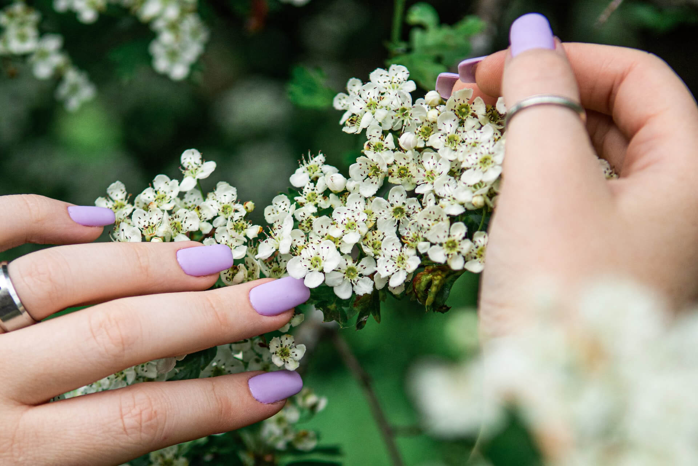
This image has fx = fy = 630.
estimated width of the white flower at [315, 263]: 1.5 cm
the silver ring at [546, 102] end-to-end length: 1.9 cm
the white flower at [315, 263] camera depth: 18.1 cm
